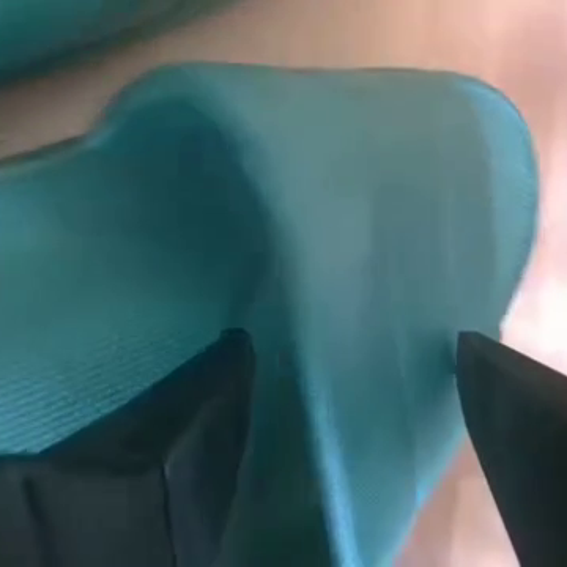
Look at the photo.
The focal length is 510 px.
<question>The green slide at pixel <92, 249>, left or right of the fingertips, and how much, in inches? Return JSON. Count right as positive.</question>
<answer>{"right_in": -2.1}</answer>
